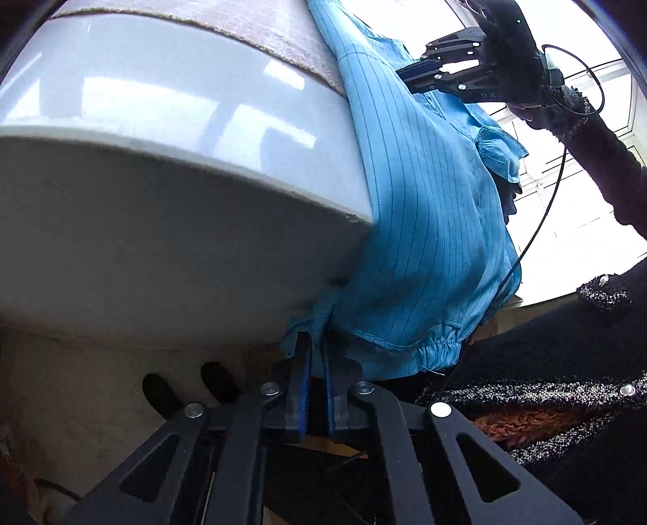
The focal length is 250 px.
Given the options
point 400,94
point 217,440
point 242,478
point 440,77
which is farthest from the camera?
point 440,77

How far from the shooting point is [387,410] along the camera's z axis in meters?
0.068

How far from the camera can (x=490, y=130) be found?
0.384 m

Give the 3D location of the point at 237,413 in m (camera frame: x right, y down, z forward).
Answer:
(-0.025, 0.044, 0.065)

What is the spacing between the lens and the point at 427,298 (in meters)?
0.111

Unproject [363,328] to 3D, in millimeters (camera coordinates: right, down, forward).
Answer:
(22, 28, 122)

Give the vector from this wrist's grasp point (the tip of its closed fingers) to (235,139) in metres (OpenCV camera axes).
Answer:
(-0.023, -0.072, -0.071)

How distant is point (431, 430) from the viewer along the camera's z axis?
0.201ft

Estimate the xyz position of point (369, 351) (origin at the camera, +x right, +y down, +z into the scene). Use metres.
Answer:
(0.027, 0.043, 0.128)

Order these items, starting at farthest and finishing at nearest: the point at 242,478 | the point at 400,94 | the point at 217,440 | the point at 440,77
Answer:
1. the point at 440,77
2. the point at 400,94
3. the point at 217,440
4. the point at 242,478

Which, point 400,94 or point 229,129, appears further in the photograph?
point 400,94

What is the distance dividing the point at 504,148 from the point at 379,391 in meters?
0.576

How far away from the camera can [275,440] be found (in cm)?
6.7

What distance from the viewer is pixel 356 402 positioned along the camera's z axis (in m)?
0.077

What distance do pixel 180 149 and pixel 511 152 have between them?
2.028ft

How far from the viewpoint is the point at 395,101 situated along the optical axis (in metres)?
0.098

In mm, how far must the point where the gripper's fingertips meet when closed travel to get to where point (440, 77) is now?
307

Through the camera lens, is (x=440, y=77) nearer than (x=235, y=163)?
No

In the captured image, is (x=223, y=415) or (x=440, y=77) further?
(x=440, y=77)

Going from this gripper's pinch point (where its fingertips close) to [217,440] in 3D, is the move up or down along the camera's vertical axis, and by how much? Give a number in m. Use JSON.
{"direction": "down", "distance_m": 0.020}

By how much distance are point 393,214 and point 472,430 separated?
0.274 feet

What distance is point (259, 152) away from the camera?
63 mm

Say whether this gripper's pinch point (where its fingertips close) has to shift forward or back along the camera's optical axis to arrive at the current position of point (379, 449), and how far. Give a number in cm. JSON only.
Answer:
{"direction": "back", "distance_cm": 7.7}

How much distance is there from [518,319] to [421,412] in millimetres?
994

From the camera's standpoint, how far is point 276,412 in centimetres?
7.2
